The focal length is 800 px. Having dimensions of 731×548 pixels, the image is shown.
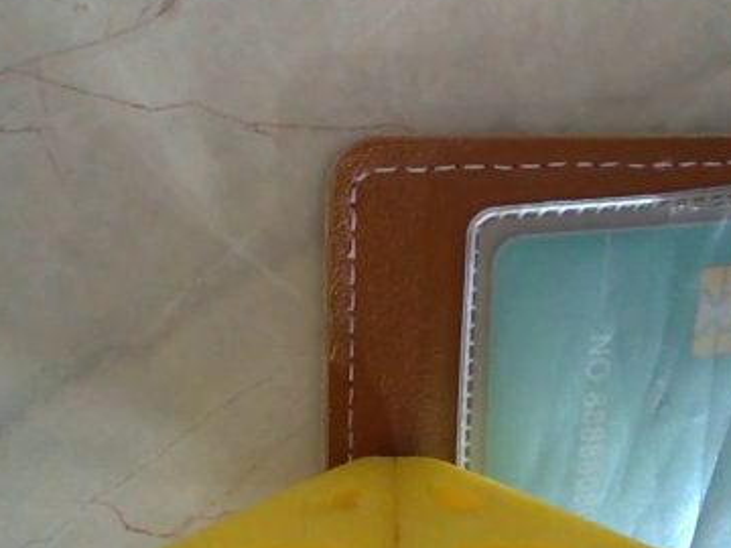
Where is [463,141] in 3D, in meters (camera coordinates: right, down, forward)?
(0.010, -0.014, 0.082)

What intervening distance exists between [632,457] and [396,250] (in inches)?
1.61

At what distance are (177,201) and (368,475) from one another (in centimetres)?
3.4

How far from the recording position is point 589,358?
0.09 m

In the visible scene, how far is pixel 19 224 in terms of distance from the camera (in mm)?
76

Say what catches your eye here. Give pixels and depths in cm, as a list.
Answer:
- open card holder (394, 301): 8.7 cm

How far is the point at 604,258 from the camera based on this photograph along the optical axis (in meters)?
0.09

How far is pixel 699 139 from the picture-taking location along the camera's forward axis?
0.09 meters

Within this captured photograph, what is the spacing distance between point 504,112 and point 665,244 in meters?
0.03

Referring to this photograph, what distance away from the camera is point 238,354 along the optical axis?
0.285 ft

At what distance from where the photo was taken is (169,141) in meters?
0.08

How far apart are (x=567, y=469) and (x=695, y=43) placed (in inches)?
2.05

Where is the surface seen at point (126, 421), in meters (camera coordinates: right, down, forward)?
(-0.025, 0.015, 0.087)

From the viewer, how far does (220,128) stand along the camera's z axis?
0.08 m

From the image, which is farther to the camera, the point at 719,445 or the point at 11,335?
the point at 719,445

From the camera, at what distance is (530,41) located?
80mm
